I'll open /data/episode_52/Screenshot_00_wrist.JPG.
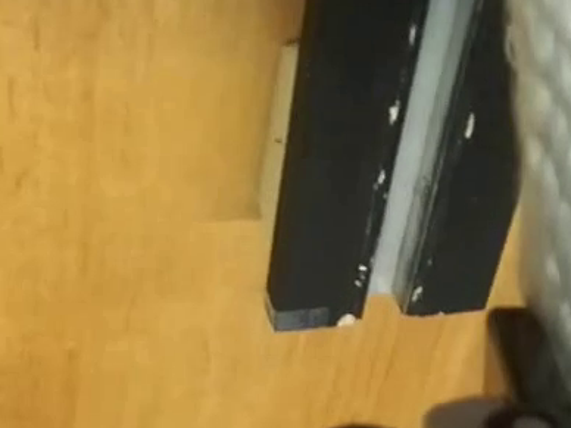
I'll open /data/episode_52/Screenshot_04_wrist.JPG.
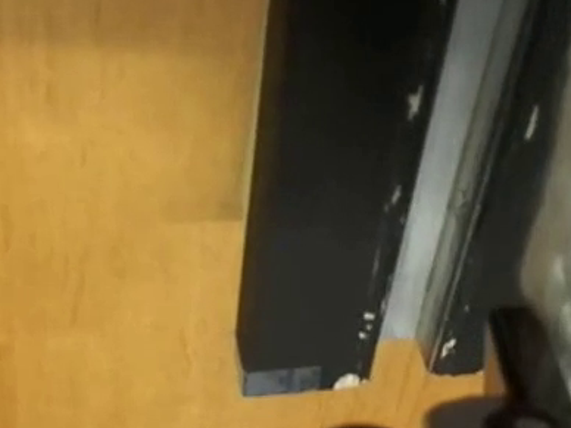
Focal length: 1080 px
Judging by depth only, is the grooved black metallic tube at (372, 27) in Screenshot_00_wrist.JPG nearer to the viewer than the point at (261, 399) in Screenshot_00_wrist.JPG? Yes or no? Yes
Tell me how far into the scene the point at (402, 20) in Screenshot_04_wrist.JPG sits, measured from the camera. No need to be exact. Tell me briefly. Roughly 0.16 m from the viewpoint.
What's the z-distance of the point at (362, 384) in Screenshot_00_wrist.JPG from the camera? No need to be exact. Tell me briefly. The point at (362, 384) in Screenshot_00_wrist.JPG sits about 0.42 m away.
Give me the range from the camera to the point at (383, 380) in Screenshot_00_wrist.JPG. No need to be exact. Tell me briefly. About 0.42 m.
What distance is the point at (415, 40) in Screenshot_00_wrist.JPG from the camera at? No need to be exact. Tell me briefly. I'd say 0.26 m.
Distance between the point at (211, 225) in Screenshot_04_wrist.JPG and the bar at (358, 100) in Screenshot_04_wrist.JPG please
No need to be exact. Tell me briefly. Straight line: 0.11 m.
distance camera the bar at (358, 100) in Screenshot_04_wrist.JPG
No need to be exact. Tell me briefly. 0.16 m, roughly.
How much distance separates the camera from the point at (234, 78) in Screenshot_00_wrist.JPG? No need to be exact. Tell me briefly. Maybe 0.33 m.
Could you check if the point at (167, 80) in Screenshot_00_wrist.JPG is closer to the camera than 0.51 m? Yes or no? Yes
